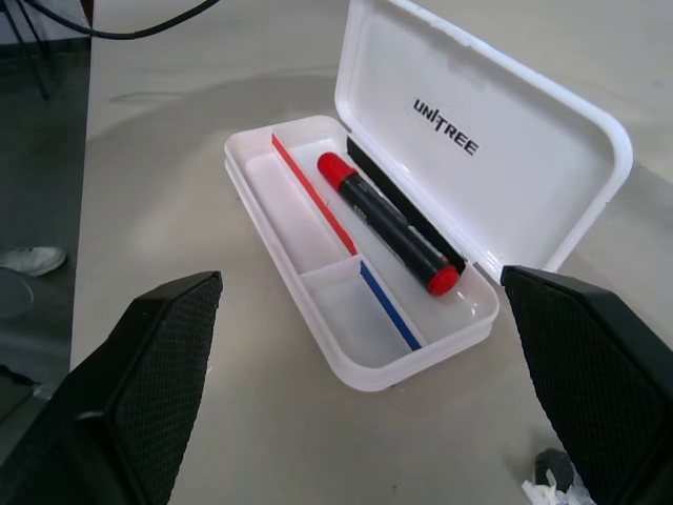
the red marker grasp width	2 centimetres
the red marker camera distance	24 centimetres
